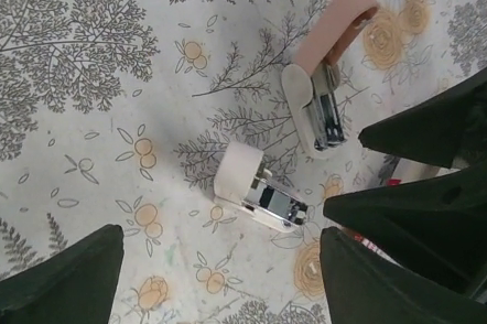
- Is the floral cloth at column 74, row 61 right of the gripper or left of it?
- Left!
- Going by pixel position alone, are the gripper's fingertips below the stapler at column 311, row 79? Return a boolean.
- True.
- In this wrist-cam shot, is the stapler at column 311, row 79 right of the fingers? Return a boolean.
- true
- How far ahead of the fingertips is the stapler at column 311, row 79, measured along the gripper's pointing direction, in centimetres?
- 13 cm ahead.
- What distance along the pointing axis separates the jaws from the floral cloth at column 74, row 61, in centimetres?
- About 10 cm.
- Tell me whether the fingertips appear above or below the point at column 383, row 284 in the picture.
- The fingertips appear above the point at column 383, row 284 in the picture.
